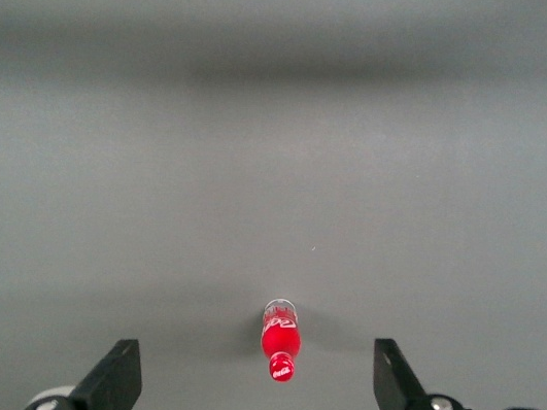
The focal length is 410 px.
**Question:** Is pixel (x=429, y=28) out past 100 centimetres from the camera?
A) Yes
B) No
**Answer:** B) No

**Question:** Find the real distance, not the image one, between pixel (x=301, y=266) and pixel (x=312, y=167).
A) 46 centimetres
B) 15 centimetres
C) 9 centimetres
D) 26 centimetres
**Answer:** B) 15 centimetres

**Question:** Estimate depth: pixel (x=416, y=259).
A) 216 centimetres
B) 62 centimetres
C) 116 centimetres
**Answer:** B) 62 centimetres

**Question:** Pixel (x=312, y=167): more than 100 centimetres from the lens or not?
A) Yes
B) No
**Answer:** B) No

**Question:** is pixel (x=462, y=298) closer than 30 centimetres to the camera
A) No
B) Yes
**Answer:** A) No

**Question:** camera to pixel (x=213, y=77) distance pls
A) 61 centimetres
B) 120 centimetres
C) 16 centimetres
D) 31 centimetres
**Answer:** A) 61 centimetres

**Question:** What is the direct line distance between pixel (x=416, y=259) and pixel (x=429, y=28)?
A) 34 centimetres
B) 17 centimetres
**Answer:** A) 34 centimetres

